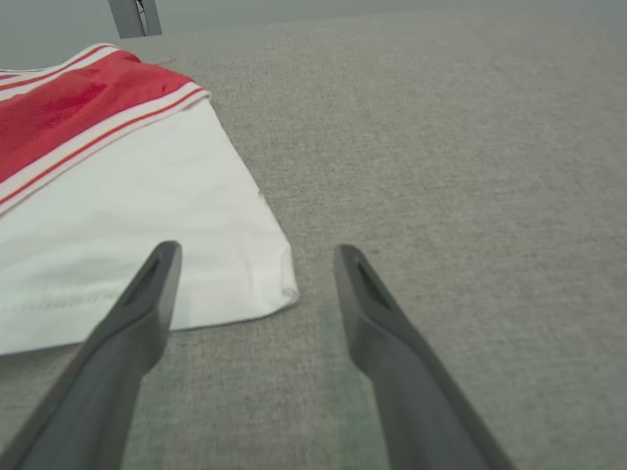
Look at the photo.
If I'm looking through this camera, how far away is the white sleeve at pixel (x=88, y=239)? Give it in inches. roughly 5.0in
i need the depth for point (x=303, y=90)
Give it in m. roughly 0.213m
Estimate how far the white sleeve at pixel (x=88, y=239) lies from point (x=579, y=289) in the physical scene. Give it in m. roughly 0.166m
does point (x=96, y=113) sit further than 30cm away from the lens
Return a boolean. false
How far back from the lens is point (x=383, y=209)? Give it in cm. roughly 15.4cm
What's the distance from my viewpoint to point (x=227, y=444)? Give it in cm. roughly 9.8cm
